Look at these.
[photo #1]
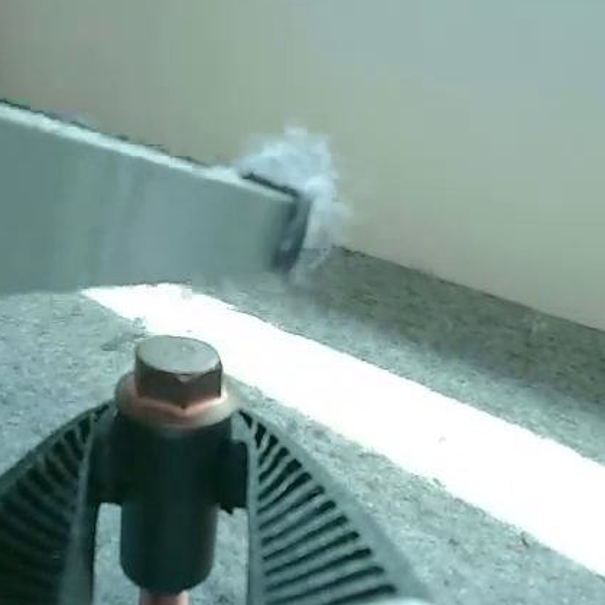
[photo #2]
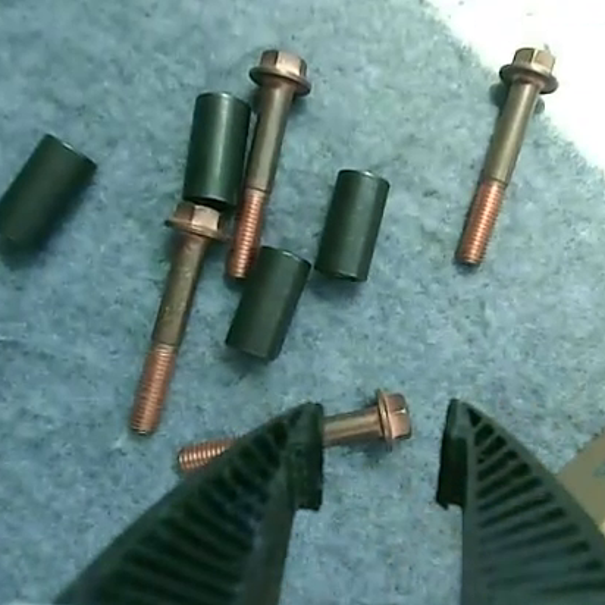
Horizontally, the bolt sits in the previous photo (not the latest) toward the left.
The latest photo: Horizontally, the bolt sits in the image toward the right.
